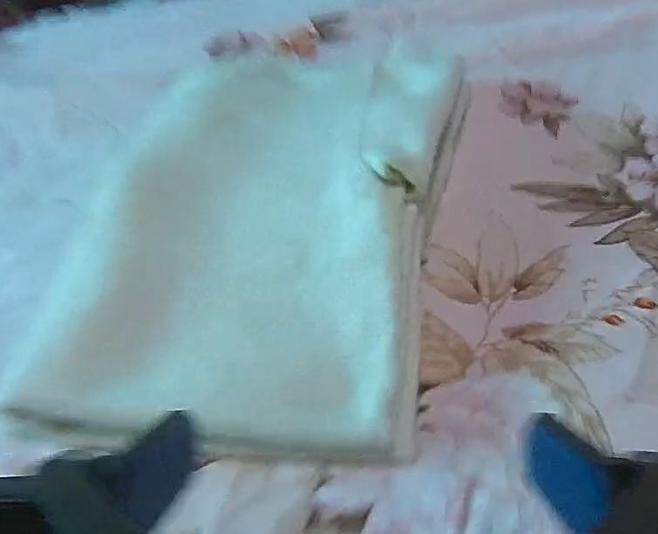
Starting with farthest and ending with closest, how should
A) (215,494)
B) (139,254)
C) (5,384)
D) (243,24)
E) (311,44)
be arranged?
1. (243,24)
2. (311,44)
3. (139,254)
4. (5,384)
5. (215,494)

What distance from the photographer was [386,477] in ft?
0.723

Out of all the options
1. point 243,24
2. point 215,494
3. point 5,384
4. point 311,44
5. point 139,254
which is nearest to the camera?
point 215,494

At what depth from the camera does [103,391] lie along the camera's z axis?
0.249 m

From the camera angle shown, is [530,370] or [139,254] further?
[139,254]

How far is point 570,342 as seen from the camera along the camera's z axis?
24.5 cm

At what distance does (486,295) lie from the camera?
0.904 ft

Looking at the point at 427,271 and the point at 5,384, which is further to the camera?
the point at 427,271

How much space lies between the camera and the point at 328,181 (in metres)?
0.302

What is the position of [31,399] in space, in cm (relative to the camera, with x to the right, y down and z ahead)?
(-12.5, 5.5, 25.0)

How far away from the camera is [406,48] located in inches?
17.83

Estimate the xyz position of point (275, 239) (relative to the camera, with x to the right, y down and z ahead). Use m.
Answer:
(-0.024, -0.012, 0.288)

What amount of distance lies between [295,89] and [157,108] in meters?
0.089

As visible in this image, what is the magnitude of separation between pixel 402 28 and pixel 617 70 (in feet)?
0.560

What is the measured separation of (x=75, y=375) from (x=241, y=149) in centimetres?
14.6

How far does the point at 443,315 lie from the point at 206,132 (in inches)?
6.63

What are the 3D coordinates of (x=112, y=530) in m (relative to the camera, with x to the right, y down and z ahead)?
(-0.027, 0.032, 0.073)

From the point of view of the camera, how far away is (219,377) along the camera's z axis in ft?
0.812

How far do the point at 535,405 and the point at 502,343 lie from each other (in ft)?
0.112

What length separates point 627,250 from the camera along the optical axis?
27.3 centimetres

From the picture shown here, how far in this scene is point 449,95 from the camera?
34.1 centimetres

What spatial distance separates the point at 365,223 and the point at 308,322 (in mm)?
51
